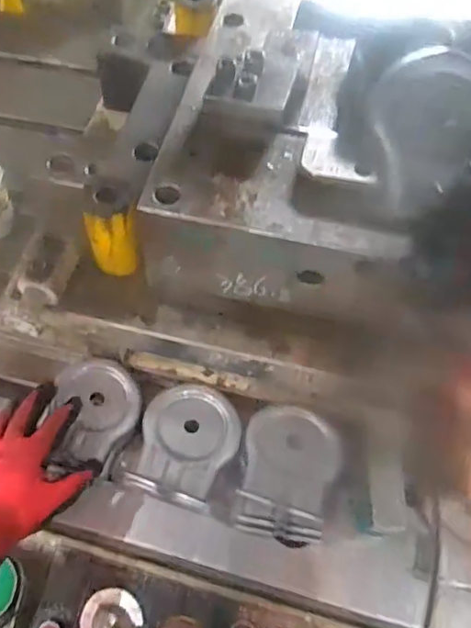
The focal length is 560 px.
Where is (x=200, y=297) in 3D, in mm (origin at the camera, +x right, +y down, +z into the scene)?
(-36, -17, 558)

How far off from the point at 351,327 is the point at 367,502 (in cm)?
21.0

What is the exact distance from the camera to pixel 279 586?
1.967 feet

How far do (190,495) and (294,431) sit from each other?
0.129 meters

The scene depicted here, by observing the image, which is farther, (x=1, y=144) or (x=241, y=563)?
(x=1, y=144)

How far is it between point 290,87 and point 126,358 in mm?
329

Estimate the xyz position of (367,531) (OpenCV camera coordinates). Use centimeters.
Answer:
(13.5, 22.7, 59.8)

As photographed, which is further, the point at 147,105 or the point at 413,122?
the point at 147,105

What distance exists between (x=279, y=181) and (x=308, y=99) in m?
0.122

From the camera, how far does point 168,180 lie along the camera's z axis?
1.544ft

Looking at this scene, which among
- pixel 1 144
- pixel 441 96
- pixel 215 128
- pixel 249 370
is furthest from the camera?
pixel 1 144

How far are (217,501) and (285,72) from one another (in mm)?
419

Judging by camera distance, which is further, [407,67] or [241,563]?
[241,563]

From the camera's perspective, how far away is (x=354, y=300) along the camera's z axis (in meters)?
0.486

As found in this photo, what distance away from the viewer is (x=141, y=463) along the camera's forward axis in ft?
1.759

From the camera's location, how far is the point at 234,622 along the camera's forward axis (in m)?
0.592

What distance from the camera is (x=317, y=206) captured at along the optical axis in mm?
465

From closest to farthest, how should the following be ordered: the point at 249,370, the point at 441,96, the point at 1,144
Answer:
the point at 441,96 → the point at 249,370 → the point at 1,144

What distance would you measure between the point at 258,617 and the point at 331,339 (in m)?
0.312

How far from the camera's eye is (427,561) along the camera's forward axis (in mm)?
582

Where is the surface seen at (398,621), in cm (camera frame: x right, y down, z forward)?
(16.1, 30.8, 57.6)

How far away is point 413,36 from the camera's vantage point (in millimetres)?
507

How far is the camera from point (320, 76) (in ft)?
1.855
